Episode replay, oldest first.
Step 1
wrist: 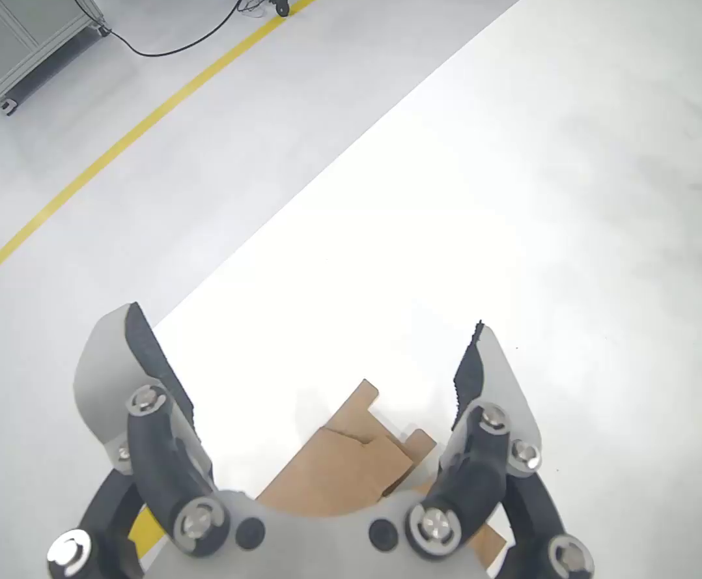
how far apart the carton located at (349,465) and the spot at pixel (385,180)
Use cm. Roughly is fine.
approximately 30 centimeters
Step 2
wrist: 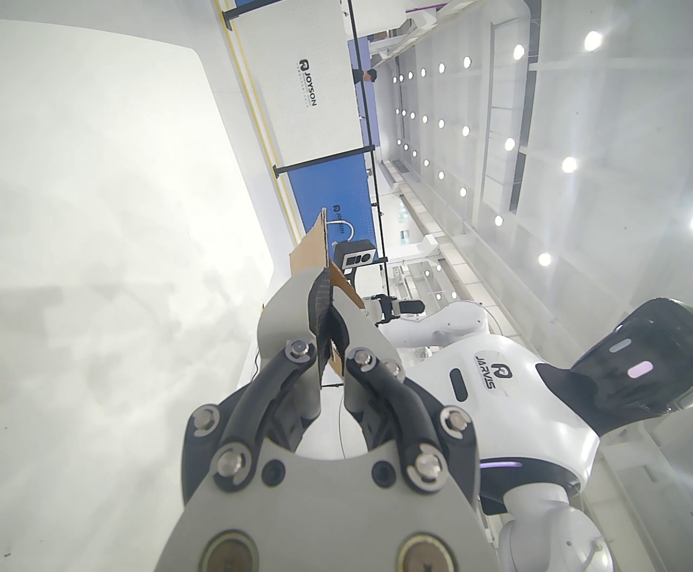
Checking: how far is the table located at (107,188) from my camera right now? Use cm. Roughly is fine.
approximately 30 centimeters
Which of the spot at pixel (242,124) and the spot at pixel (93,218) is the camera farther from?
the spot at pixel (242,124)
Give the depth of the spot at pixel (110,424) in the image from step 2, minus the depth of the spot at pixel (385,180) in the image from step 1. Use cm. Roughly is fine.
-10 centimeters
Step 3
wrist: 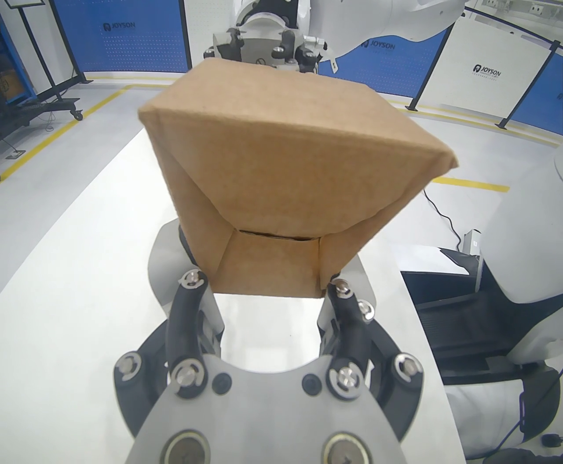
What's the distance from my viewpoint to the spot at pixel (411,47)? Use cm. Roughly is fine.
approximately 225 centimeters
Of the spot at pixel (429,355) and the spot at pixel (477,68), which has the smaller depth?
the spot at pixel (429,355)
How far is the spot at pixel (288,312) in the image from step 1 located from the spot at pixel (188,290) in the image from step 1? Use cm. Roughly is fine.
approximately 89 centimeters
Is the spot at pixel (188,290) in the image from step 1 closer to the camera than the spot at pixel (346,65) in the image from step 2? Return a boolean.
true
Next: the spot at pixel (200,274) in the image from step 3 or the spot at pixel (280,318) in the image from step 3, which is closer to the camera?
the spot at pixel (200,274) in the image from step 3
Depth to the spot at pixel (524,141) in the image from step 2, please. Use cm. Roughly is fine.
approximately 448 centimeters
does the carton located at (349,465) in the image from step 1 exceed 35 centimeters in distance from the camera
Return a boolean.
false
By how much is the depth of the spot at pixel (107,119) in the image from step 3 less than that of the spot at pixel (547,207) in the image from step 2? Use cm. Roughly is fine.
244 centimeters
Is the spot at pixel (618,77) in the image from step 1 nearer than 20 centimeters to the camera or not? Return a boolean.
false
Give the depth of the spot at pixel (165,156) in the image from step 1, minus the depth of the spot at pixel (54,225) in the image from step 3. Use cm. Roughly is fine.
102 centimeters
